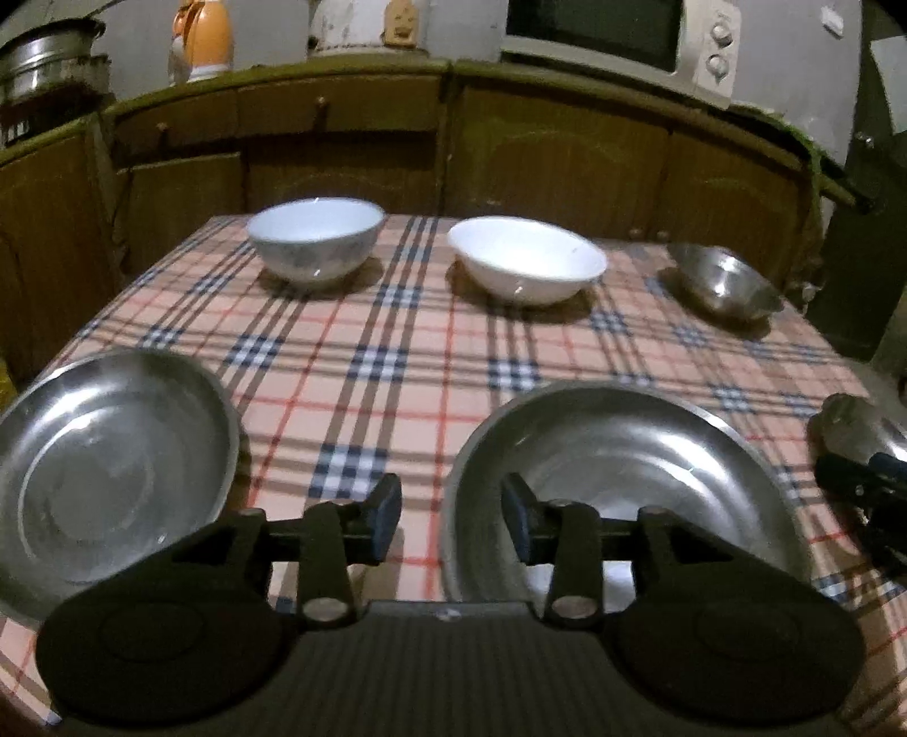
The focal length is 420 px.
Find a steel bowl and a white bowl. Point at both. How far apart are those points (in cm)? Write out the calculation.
Steel bowl: pixel (700, 270), depth ≈ 48.4 cm
White bowl: pixel (546, 257), depth ≈ 42.8 cm
Offset across the image ≈ 23.6 cm
Depth offset = 48.4 - 42.8 = 5.6 cm
Total distance = √(offset across the image² + depth offset²) = √(23.6² + 5.6²) = 24.3 cm
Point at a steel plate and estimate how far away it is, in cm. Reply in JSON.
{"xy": [618, 449], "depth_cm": 25.1}
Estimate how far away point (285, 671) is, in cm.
4.4
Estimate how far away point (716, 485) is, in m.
0.229
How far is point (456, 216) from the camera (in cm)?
71.3
